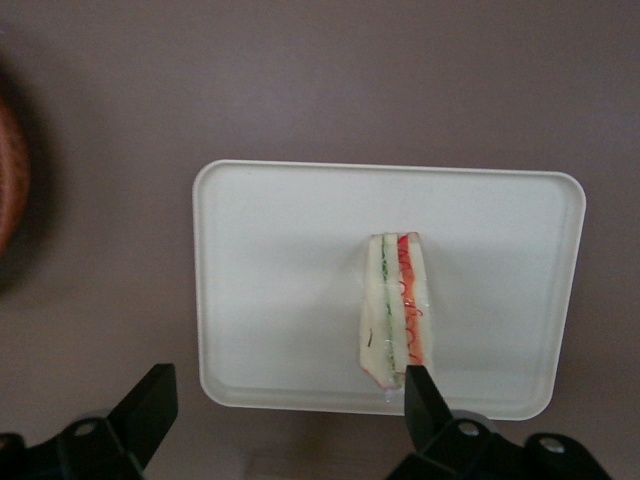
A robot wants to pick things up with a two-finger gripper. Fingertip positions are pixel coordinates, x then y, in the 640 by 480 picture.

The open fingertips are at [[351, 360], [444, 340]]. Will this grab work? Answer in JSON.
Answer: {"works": true}

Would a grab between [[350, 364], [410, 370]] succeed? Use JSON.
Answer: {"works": true}

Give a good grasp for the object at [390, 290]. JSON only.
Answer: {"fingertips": [[349, 351], [446, 347]]}

